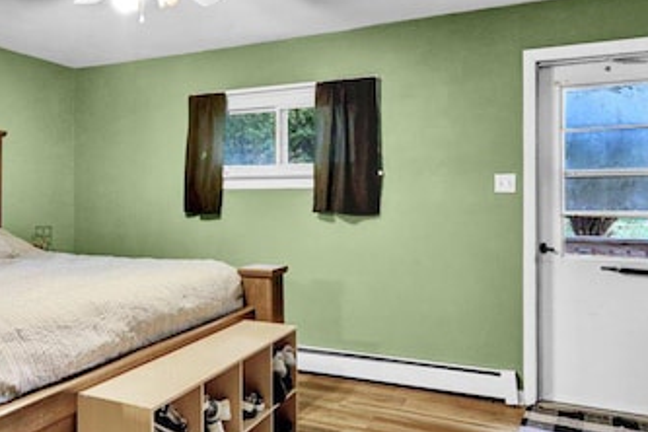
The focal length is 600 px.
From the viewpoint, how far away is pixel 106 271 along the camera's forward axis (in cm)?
273

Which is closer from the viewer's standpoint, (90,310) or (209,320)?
(90,310)

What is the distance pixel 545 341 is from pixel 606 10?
6.23 ft

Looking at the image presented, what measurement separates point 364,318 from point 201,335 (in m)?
1.71

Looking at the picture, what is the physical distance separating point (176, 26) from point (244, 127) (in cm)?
90

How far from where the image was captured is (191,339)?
2.47 m

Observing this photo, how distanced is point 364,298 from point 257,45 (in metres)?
1.96

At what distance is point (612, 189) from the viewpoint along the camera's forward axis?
363cm

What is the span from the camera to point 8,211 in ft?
13.9

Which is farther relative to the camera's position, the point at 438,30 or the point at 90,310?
the point at 438,30

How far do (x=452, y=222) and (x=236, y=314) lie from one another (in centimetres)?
163

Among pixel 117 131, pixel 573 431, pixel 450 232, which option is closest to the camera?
pixel 573 431

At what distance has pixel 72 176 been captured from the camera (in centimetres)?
489

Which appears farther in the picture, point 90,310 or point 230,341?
point 230,341

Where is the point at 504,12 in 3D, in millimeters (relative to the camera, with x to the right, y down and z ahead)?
(1044, -1211, 3773)

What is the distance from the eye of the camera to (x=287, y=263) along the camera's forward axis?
168 inches

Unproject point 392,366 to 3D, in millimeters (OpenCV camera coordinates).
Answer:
(411, 972, 3959)

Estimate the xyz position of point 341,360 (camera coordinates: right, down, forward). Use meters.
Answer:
(0.09, 0.97, 4.07)

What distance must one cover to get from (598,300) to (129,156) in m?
3.43

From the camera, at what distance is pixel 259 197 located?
434 centimetres

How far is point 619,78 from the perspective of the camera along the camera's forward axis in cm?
361

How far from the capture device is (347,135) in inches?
160

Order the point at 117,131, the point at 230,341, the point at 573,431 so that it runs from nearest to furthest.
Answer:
the point at 230,341 → the point at 573,431 → the point at 117,131
